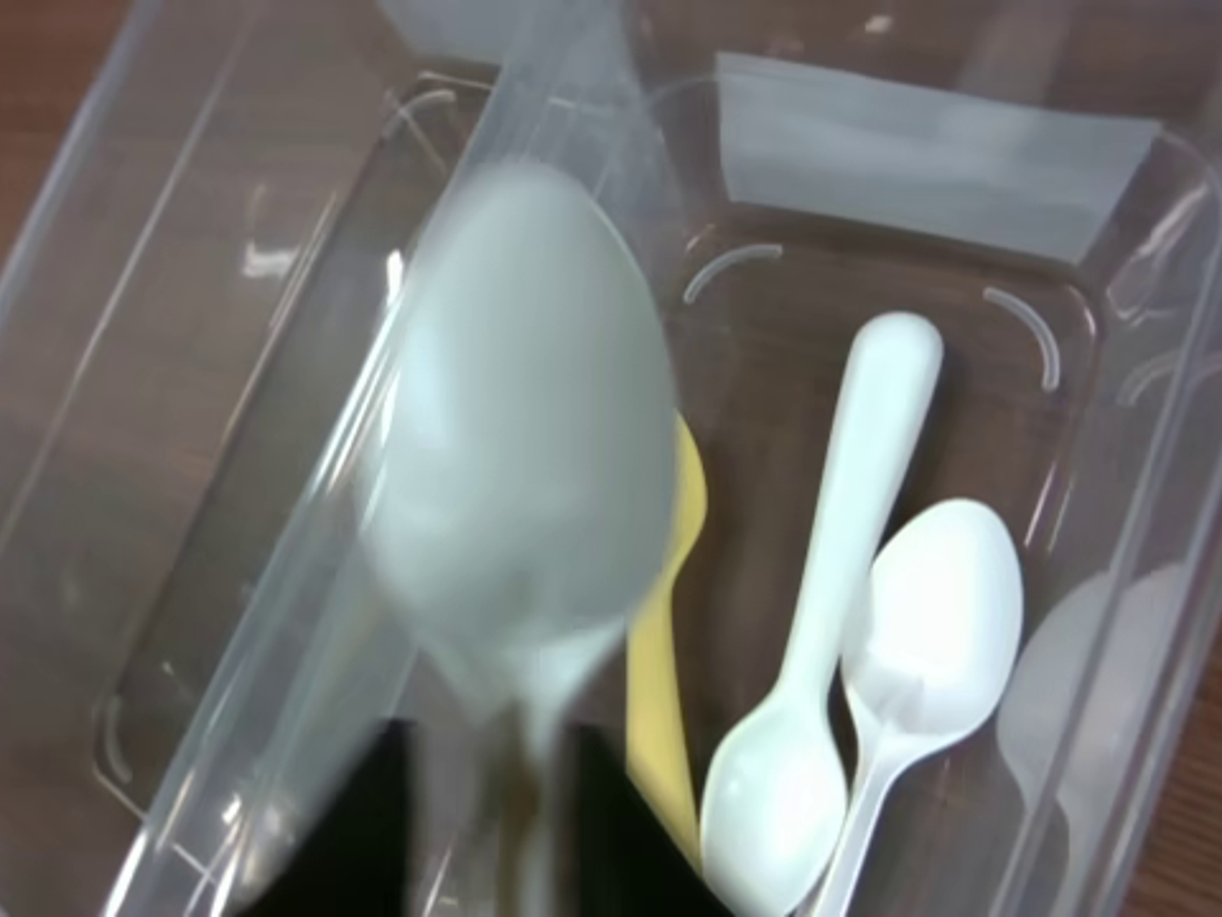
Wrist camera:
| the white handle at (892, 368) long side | 103 mm |
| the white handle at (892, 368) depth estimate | 214 mm |
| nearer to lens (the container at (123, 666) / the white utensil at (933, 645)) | the white utensil |
